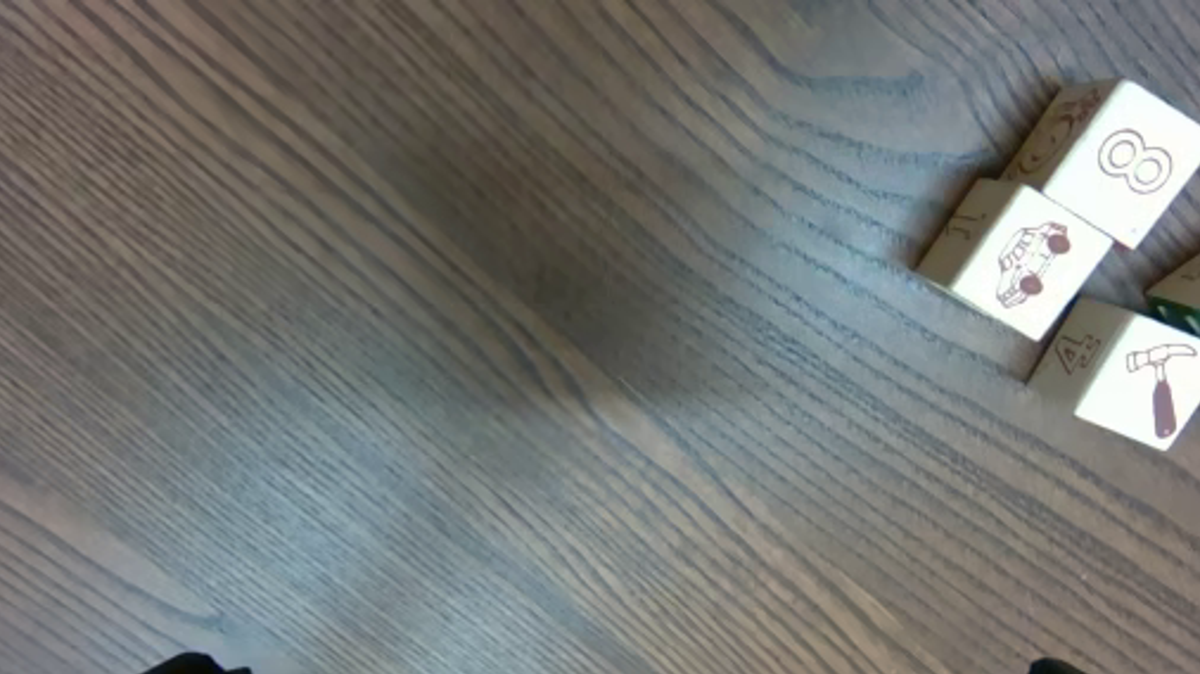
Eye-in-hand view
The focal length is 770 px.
From the lens, the numbered cube at column 1115, row 150 is about seven inches away.
